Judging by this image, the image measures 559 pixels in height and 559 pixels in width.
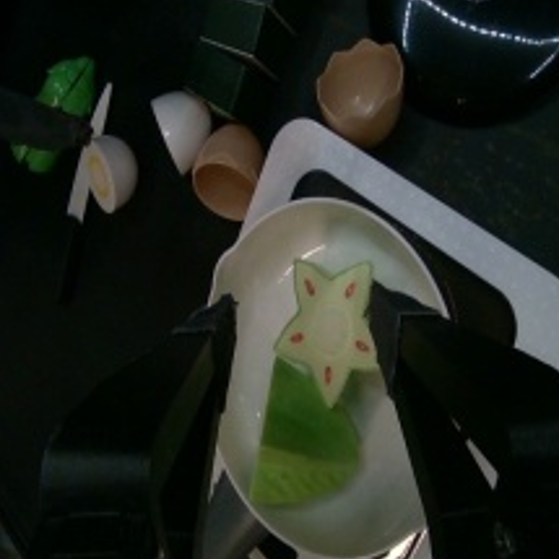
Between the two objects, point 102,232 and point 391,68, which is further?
point 102,232

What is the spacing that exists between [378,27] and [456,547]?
0.591ft

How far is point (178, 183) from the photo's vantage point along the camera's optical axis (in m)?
0.274

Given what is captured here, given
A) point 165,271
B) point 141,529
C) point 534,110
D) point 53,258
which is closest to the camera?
point 141,529

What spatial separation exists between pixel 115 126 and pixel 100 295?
9.7 centimetres

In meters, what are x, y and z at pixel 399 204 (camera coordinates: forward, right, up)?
(0.184, 0.054, 0.026)

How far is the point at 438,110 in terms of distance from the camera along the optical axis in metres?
0.195

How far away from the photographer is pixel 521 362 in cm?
8.8

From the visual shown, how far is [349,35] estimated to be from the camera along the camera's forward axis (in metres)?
0.216

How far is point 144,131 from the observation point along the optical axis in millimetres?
290

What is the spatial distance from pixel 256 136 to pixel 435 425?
159 mm

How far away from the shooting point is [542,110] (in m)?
0.177

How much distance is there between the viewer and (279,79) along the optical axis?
0.774ft

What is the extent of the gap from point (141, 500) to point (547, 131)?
19.3 cm

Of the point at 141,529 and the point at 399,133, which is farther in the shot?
the point at 399,133

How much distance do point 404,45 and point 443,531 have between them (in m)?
0.165

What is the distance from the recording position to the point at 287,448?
18.2 centimetres

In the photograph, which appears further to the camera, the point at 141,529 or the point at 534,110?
the point at 534,110

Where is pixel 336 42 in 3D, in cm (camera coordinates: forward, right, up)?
(22.0, 3.1, 9.7)

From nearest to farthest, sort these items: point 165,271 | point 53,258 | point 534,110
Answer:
1. point 534,110
2. point 165,271
3. point 53,258

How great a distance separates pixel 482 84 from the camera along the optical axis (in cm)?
18.2

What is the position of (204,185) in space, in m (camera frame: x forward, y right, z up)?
(0.234, -0.043, 0.040)

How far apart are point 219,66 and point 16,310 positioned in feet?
0.909
